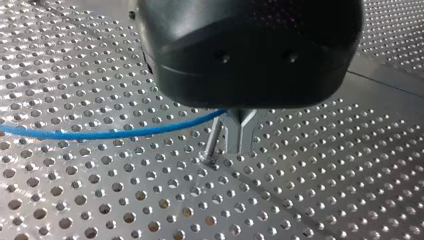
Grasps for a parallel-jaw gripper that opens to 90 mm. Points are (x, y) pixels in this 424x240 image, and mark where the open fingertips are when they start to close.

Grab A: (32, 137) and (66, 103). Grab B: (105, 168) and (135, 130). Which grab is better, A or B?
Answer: B

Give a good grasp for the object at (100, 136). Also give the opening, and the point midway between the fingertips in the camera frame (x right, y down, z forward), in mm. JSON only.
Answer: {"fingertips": [[115, 174], [141, 125]], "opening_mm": 55, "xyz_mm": [-74, 16, 260]}

